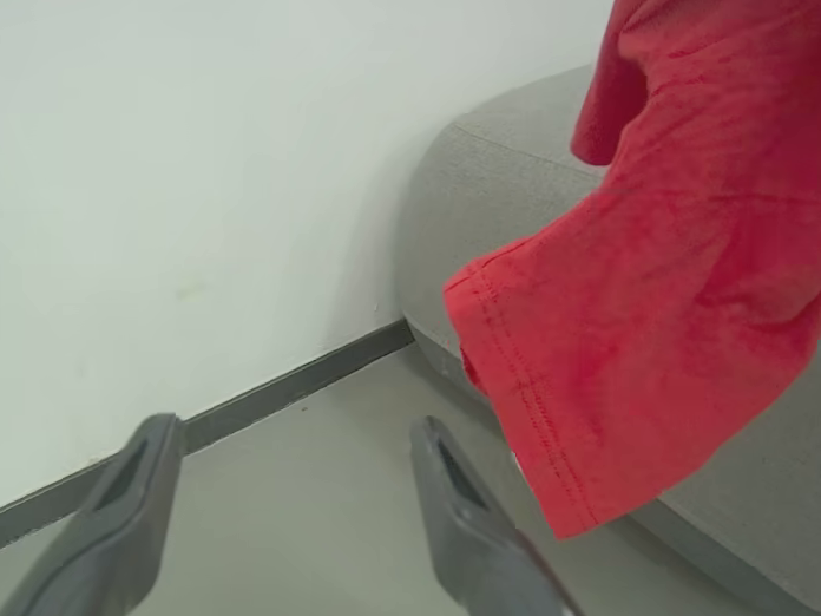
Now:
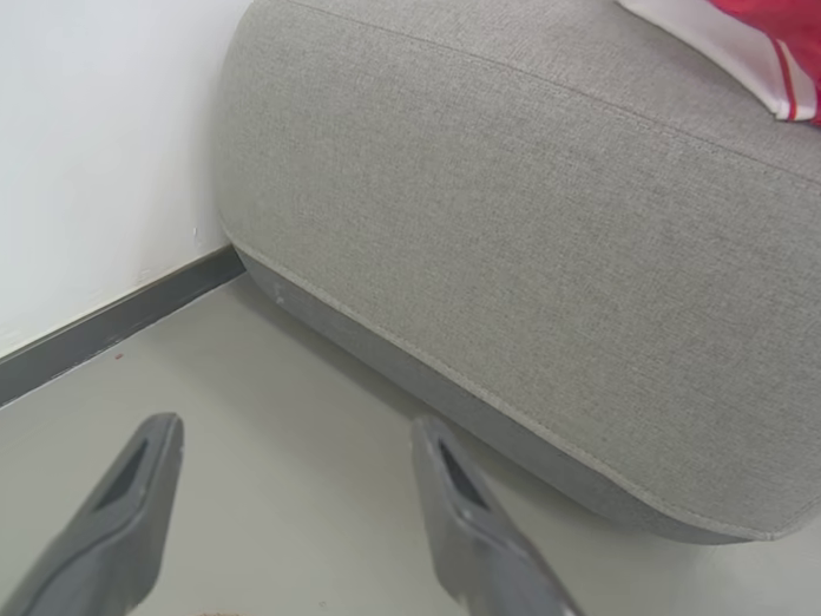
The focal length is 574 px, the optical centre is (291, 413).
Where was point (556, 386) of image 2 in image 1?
[697, 472]
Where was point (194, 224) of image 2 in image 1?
[375, 303]
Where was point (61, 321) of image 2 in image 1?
[262, 379]
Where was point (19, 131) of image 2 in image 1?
[252, 238]
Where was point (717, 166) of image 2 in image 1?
out of view
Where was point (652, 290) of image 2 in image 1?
[787, 396]
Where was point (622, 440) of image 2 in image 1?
[760, 528]
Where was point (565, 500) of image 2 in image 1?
[713, 582]
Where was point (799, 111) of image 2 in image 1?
out of view
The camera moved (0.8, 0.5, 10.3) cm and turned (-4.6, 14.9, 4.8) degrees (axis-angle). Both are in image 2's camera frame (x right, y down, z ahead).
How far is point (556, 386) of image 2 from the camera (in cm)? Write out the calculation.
Match in image 1: (697, 472)
Lens distortion: too large to triangulate
Estimated depth ≈ 39.5 cm
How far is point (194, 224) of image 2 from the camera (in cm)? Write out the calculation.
Match in image 1: (375, 303)
Lens distortion: small
Corrected for the turn = (375, 303) rotated by (4.6, -14.9, -4.8) degrees = (213, 254)
Parallax in y = 254 - 224 = 30 px
Pixels from centre = 254 - 413 = -159 px
Depth = (focal length * move down - pixels from centre * move ahead) / parallax = (574 * 0.5 - (-159) * 10.3) / 30 = (287 - (-1637.7)) / 30 = 1924.7 / 30 = 64.2 cm
